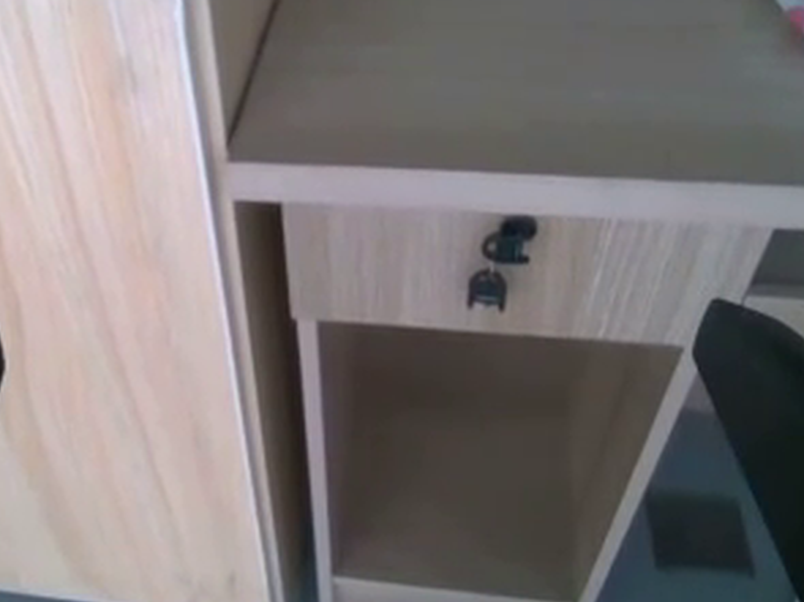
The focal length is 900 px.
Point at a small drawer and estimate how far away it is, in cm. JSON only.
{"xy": [617, 281], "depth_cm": 54.1}
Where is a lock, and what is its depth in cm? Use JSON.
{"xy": [489, 290], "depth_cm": 53.5}
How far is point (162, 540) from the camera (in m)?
0.82
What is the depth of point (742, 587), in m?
1.01
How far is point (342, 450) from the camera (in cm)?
93.2
